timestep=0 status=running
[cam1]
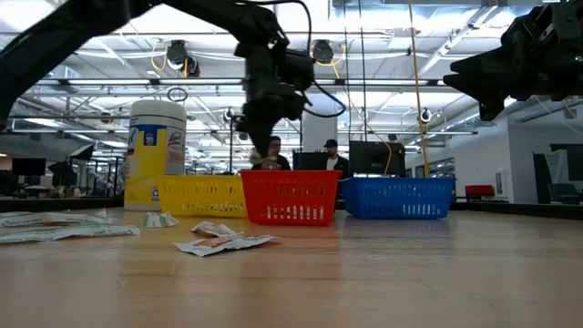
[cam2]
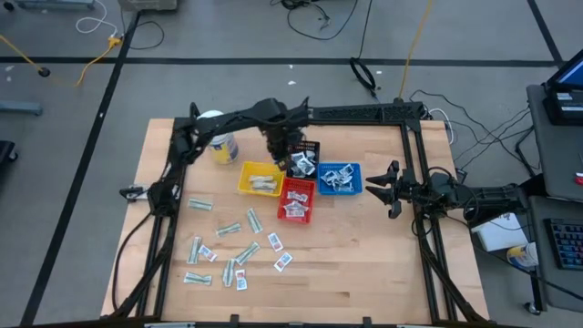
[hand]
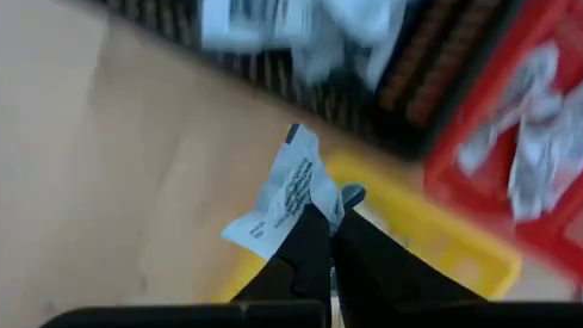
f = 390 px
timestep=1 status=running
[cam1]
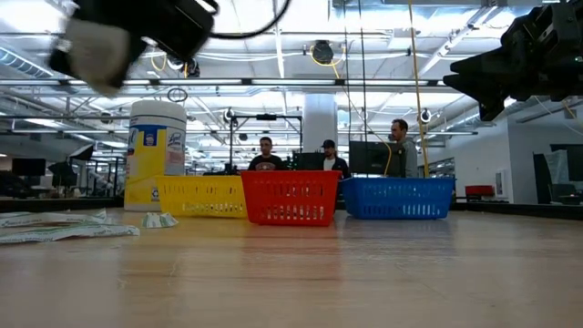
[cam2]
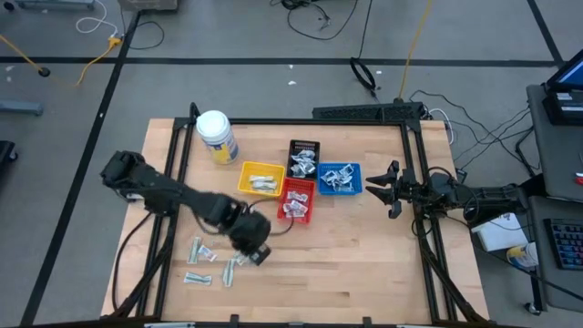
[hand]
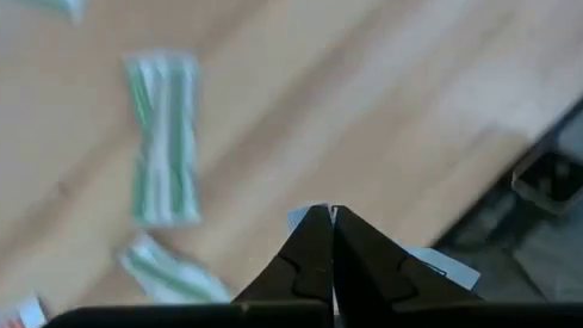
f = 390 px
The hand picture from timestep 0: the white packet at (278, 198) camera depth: 11 centimetres
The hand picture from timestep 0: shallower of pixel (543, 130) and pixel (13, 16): pixel (13, 16)
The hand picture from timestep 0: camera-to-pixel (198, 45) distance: 13 centimetres
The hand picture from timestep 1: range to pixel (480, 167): 29 centimetres
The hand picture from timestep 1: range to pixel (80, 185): 18 centimetres
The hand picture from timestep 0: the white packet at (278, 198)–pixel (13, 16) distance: 14 centimetres
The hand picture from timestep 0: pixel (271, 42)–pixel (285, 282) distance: 11 centimetres
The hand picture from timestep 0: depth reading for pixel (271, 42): 15 centimetres
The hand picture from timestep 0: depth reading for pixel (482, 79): 15 centimetres
